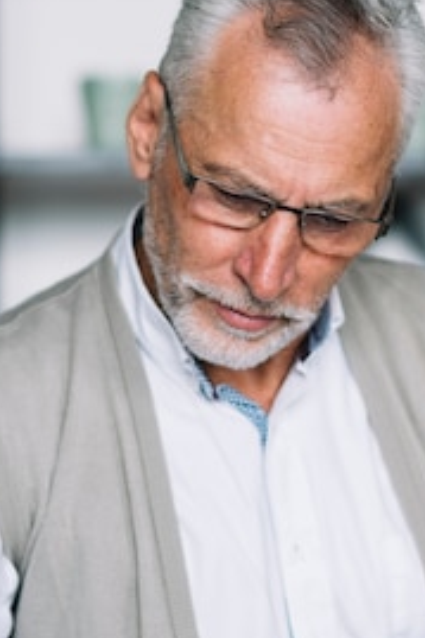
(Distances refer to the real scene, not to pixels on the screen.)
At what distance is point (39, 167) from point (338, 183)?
1997 millimetres

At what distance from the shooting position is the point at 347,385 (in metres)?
1.97

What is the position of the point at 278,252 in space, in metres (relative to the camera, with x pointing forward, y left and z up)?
(1.75, -0.05, 0.05)

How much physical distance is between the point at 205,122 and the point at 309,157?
0.10 meters

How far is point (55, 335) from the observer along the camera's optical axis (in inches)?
73.7

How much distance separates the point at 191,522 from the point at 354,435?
186mm

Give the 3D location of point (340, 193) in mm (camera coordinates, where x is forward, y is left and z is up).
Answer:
(1752, -105, 103)

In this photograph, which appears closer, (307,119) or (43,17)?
(307,119)

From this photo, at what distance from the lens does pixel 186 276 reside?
181 cm

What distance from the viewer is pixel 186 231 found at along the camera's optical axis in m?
1.80

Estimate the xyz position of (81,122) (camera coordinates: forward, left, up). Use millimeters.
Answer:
(4042, 245, 370)

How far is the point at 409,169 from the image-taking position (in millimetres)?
3763

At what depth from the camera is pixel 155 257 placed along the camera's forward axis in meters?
1.87

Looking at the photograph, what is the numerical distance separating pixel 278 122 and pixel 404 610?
0.46 metres

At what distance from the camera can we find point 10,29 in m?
4.02

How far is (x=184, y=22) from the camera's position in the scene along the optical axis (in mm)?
1790

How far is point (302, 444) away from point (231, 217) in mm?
248

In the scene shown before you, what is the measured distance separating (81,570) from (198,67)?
424 mm

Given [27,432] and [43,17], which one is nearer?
[27,432]

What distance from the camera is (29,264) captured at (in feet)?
13.3

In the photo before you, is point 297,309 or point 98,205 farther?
point 98,205
